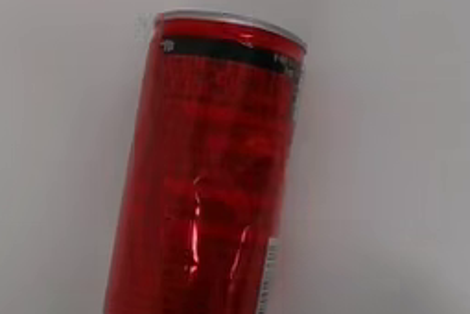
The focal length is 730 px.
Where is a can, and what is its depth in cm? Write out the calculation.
Position in the image: (207, 187)
Endpoints: (126, 174), (283, 200)
Size in the image = √((283 - 126)² + (200 - 174)²) = 159 px
Physical size ≈ 5.1 cm
Distance = focal length × physical size / size in the image = 730 × 5.1 / 159 = 23.4 cm
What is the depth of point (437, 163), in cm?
24.0
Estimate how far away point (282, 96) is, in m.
0.229
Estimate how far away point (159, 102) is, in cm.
22.6
